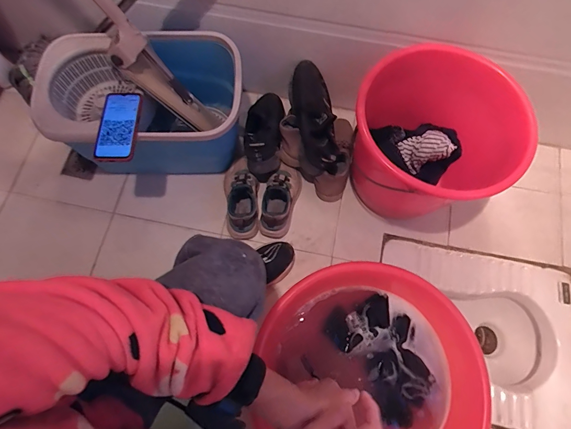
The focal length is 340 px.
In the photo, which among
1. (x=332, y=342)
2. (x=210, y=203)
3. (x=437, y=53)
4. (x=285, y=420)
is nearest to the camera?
(x=285, y=420)

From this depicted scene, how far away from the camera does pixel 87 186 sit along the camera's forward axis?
1018 millimetres

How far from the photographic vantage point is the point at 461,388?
0.741 meters

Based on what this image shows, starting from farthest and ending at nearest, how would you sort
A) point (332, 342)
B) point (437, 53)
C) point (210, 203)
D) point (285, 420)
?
point (210, 203) → point (332, 342) → point (437, 53) → point (285, 420)

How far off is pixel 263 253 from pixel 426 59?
1.900 ft

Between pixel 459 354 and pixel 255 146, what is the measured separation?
2.204 ft

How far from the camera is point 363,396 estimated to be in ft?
1.380

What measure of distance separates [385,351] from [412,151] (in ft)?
1.652

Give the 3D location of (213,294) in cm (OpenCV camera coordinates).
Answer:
(-8.5, 9.4, 40.6)

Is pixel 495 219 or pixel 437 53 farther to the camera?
pixel 495 219

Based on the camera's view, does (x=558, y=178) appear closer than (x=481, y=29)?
No

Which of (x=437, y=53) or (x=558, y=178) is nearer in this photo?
(x=437, y=53)

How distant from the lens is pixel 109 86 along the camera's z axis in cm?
92.7

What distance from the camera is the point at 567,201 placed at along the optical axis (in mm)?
1021

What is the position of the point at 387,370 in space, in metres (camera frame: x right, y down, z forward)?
(0.235, 0.359, 0.794)

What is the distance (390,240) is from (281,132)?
43.2 cm

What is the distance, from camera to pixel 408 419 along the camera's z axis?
76.7 cm

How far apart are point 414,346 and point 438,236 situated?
12.59 inches

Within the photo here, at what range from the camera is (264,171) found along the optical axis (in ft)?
3.061

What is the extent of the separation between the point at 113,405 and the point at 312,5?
843 millimetres

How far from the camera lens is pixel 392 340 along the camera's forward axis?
2.655ft

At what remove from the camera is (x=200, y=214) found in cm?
94.5

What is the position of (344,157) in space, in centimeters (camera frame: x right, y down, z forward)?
(16.3, -15.5, 94.5)
